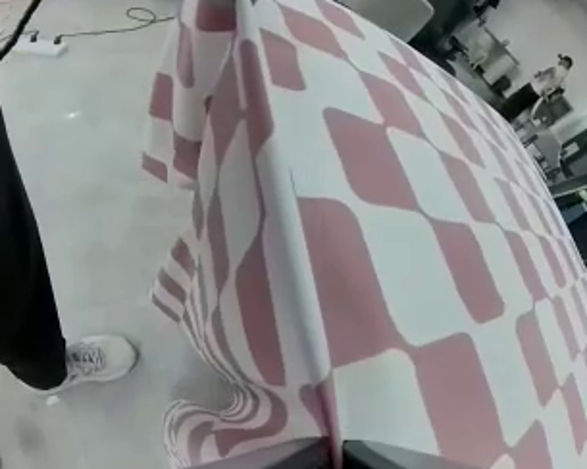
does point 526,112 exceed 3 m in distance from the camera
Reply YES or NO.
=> YES
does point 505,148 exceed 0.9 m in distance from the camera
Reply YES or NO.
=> NO
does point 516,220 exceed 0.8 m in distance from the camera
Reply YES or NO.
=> NO
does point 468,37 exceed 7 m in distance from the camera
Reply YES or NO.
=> NO
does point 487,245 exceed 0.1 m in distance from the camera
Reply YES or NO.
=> YES
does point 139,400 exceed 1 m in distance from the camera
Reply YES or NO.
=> NO
